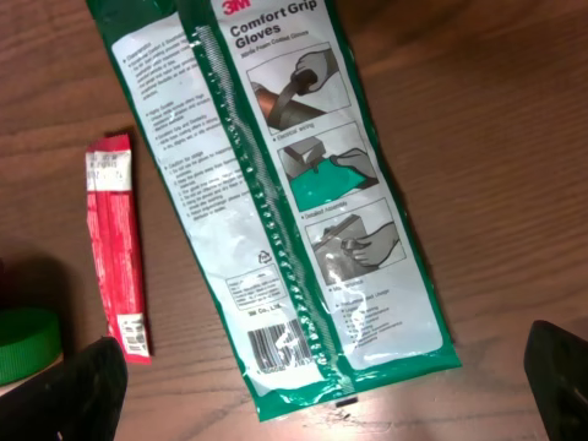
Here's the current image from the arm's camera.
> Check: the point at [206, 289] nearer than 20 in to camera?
Yes
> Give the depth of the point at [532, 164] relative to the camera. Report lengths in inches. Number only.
9.0
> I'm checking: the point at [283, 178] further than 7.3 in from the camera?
Yes
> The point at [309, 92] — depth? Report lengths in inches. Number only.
8.8
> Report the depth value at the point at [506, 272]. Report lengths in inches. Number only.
9.5
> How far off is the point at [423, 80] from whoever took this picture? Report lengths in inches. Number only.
9.0
